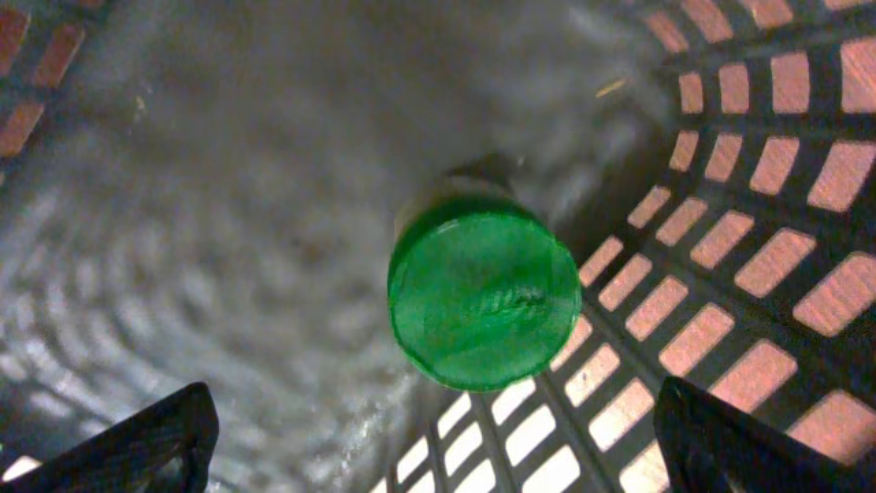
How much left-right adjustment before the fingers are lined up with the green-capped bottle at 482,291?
1.5 centimeters right

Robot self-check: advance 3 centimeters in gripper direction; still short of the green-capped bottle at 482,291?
yes

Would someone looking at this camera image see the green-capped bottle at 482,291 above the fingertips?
yes

